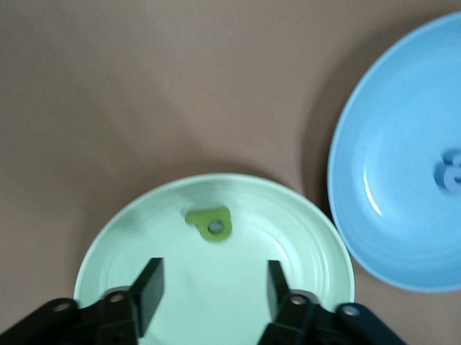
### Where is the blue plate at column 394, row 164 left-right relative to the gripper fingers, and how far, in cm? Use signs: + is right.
+13.1

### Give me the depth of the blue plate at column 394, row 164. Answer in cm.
20.6

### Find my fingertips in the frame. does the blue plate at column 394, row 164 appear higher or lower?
higher

